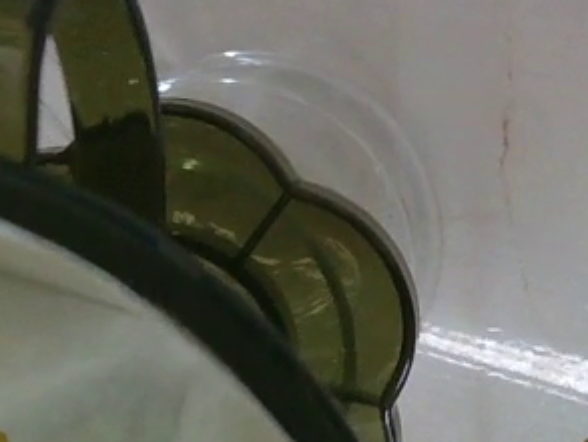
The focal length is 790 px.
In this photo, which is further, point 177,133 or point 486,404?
point 486,404

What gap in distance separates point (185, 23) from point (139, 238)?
17.8 cm

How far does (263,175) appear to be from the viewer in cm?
13.8

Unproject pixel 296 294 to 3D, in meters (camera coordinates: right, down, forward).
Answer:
(0.000, 0.013, 0.141)

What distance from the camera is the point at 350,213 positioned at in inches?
5.36

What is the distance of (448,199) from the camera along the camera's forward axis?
0.766 ft

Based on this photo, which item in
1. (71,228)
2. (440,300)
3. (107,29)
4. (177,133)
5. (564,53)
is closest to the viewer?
(71,228)

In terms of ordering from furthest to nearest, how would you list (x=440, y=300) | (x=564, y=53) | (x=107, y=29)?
(x=440, y=300)
(x=564, y=53)
(x=107, y=29)

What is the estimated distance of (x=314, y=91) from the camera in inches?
9.17

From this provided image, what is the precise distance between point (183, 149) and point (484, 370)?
0.471ft

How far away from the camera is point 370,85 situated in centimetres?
23.0

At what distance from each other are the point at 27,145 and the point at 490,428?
0.21 meters

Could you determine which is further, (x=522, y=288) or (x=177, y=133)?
(x=522, y=288)

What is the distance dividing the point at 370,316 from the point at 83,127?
0.06m

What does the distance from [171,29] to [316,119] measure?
0.170 ft

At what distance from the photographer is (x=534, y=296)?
23.6cm

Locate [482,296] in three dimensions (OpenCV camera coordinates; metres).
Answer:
(0.057, 0.022, 0.239)

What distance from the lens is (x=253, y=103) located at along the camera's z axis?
0.778ft

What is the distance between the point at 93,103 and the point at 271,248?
46mm

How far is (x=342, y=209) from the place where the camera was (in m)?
0.14

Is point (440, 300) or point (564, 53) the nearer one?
point (564, 53)

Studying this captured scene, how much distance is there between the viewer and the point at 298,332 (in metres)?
0.14

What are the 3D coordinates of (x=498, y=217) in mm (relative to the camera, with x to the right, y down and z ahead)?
(60, -1, 232)
